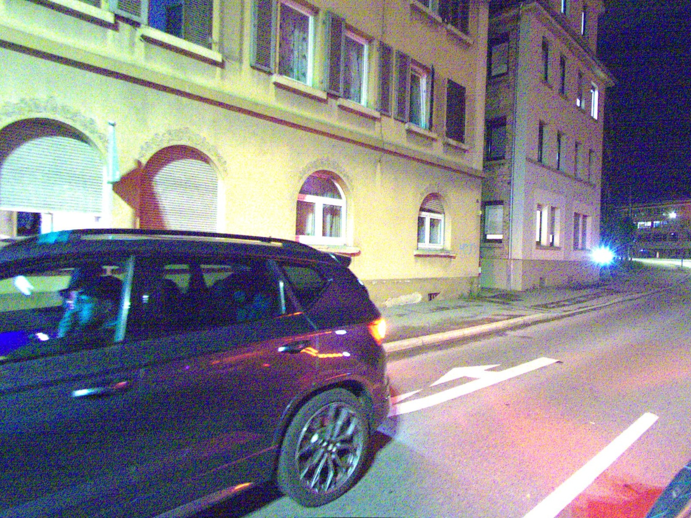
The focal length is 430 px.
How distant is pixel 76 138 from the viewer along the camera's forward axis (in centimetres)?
618

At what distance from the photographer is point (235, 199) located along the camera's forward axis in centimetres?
768

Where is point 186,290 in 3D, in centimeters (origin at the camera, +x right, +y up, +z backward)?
(-83, -16, -225)

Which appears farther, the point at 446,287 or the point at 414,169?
the point at 446,287

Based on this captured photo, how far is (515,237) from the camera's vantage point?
1583 centimetres

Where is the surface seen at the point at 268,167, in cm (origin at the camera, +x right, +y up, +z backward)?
(-145, 167, -815)

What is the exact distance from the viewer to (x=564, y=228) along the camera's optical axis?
1820 cm

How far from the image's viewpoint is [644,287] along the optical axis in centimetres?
1752

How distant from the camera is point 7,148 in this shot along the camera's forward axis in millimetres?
5652

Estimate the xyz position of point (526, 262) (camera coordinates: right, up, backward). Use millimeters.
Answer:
(6670, -126, -15640)

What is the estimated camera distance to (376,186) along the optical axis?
10191 millimetres

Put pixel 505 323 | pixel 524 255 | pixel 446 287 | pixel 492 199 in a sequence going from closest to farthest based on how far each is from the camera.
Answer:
pixel 505 323 < pixel 446 287 < pixel 524 255 < pixel 492 199

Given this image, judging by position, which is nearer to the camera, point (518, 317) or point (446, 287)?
point (518, 317)

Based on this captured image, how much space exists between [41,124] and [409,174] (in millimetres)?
7737

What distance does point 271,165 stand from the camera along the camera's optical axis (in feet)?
26.9

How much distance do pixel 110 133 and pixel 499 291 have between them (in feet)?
40.7

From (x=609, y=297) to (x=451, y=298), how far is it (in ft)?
19.5

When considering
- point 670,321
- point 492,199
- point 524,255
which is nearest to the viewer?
point 670,321

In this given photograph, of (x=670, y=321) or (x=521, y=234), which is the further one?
(x=521, y=234)

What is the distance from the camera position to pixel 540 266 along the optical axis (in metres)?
16.5

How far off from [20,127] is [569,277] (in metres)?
19.2

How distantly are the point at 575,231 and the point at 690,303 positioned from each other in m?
6.60

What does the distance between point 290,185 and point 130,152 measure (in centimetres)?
296
